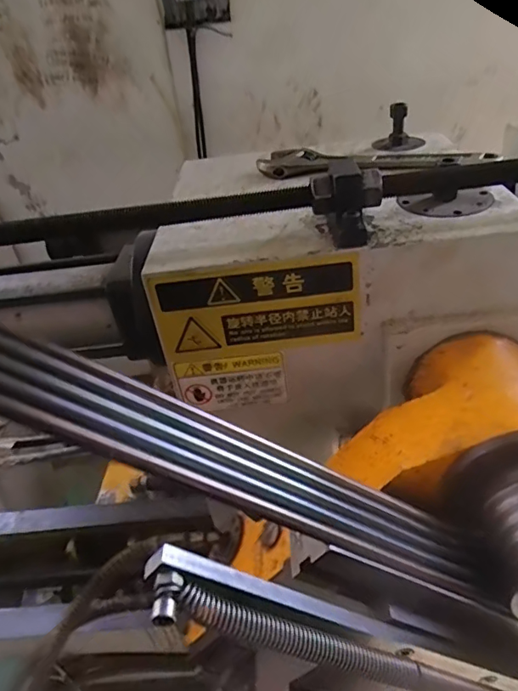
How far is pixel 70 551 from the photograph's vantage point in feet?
3.625

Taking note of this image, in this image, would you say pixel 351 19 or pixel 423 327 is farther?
pixel 351 19

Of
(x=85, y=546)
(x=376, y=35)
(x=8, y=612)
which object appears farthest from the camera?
(x=376, y=35)

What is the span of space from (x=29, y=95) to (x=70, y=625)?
4.617 ft

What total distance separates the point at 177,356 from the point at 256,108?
1.237 metres

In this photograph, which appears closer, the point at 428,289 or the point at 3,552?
the point at 428,289

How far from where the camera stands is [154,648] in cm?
102.3

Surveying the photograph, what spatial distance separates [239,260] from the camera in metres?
0.462

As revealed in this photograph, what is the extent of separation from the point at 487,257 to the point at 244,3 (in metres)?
1.266

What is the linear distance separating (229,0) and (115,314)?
122.7 centimetres

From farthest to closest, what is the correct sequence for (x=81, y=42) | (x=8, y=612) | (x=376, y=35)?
(x=376, y=35), (x=81, y=42), (x=8, y=612)

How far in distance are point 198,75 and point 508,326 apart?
1.311 meters

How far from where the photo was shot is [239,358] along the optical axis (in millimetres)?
528

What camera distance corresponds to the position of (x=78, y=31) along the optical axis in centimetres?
131.5

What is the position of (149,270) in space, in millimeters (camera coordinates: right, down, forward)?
(-101, -70, 474)

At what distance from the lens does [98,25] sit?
1.344m

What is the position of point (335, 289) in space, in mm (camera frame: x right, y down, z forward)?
(73, -54, 482)

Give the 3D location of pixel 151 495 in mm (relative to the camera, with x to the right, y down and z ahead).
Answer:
(-244, 340, 1189)

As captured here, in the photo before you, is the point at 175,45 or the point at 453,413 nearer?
the point at 453,413

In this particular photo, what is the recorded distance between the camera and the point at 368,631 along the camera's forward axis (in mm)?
320

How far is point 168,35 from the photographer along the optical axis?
1389 millimetres

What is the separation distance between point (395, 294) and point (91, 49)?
1.286m

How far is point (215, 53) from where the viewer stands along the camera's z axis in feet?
4.695
